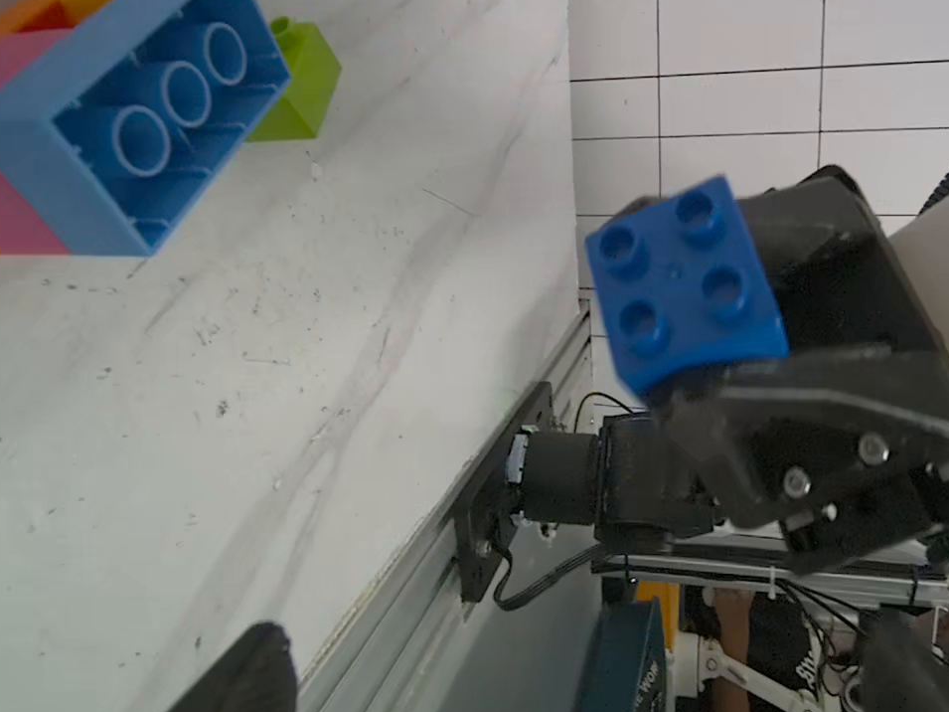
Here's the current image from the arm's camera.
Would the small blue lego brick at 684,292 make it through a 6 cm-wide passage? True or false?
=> True
